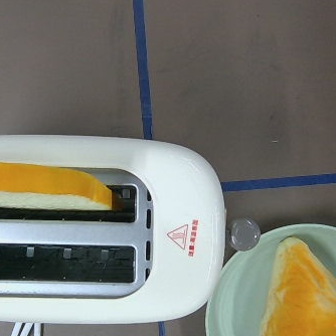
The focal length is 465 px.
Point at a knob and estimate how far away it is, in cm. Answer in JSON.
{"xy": [243, 232], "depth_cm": 33.7}
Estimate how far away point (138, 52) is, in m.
0.46
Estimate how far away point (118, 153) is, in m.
0.32
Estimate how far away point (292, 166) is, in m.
0.48
